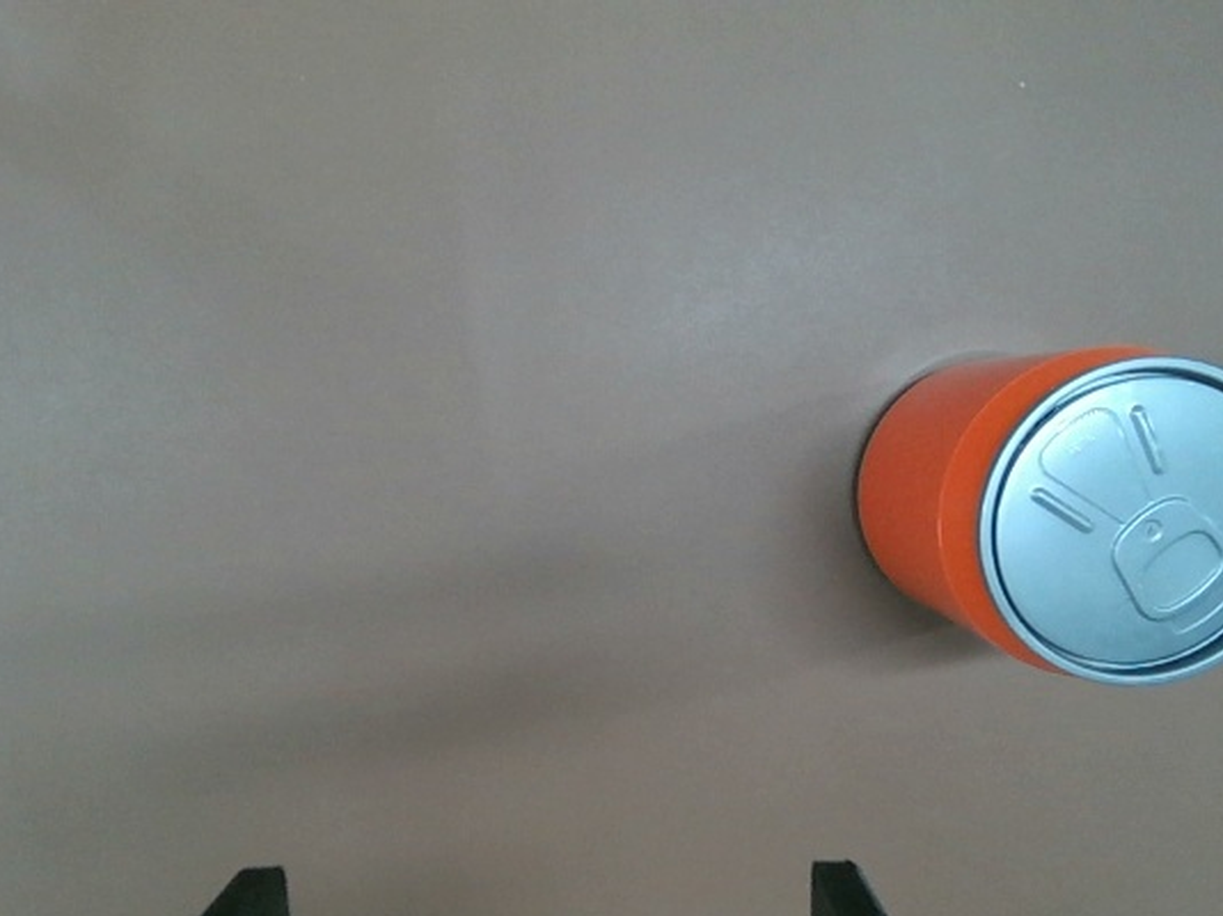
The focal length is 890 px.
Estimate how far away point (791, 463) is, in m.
0.639
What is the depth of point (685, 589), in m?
0.655
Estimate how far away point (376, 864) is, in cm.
69.4
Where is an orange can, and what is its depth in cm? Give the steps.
Position in the image: (1095, 504)
Endpoints: (1084, 349), (1084, 676)
Apparent span = 676 - 349 = 327 px
Actual span ≈ 16.7 cm
Depth = focal length * actual span / apparent span = 890 * 16.7 / 327 = 45.5 cm
